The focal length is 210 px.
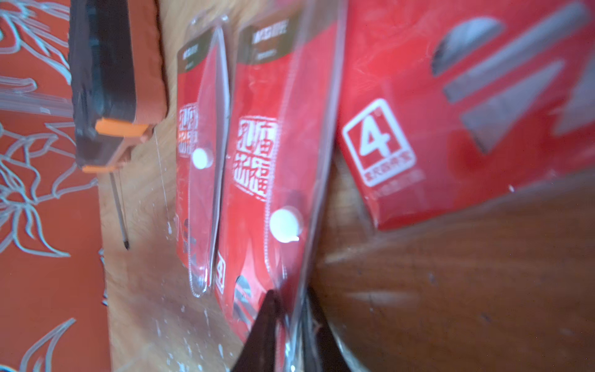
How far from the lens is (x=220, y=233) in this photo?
136 millimetres

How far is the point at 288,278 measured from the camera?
0.293 feet

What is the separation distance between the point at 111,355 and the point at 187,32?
2.520ft

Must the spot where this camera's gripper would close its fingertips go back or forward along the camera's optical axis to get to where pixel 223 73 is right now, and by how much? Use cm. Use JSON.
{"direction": "forward", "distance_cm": 3.7}

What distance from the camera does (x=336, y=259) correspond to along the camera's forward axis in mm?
89

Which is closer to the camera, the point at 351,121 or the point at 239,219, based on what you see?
the point at 351,121

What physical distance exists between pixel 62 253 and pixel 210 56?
76.8 centimetres

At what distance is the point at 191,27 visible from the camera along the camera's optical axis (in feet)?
0.563

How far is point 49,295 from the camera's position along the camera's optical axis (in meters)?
0.546

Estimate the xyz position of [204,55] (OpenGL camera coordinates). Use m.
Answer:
(-0.058, 0.079, -0.141)

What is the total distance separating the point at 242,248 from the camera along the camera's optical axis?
0.357 feet

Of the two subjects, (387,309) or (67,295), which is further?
(67,295)

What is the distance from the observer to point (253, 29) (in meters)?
0.107

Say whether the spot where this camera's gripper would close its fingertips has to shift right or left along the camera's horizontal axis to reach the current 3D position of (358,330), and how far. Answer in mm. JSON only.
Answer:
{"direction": "right", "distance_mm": 26}

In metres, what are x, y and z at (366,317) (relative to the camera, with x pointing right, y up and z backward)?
(0.029, -0.049, -0.081)

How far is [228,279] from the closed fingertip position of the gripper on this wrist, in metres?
0.045

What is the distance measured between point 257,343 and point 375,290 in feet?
0.148

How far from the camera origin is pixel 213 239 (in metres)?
0.145

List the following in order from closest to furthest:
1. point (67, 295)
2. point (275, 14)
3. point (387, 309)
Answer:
point (387, 309) < point (275, 14) < point (67, 295)

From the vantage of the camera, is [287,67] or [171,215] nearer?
[287,67]

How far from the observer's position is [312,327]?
2.90 inches

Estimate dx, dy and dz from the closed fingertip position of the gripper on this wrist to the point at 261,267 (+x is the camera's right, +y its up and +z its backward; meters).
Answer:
(-0.015, 0.012, -0.004)

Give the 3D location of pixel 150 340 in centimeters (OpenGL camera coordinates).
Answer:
(-19.8, -20.9, -29.4)

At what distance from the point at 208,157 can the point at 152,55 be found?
0.141 metres

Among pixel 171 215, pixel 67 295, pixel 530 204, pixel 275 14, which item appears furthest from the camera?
pixel 67 295

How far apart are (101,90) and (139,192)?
165 millimetres

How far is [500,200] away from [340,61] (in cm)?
6.0
